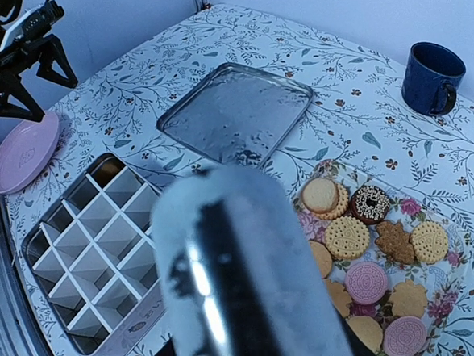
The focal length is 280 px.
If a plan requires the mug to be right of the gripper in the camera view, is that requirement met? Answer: yes
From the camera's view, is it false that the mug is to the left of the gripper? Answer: yes
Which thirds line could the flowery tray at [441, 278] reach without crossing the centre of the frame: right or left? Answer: right
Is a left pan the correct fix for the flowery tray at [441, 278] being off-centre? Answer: no
